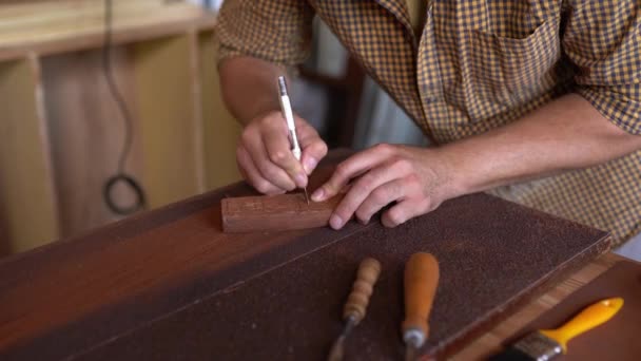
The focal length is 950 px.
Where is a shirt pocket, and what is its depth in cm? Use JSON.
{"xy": [509, 69], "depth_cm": 114.3}
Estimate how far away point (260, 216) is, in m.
1.004
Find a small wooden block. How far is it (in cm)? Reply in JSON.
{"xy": [275, 212], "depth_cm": 100.9}
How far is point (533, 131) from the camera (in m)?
1.122
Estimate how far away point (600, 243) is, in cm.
99.2
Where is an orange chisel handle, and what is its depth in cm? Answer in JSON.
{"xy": [419, 295], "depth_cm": 87.9}
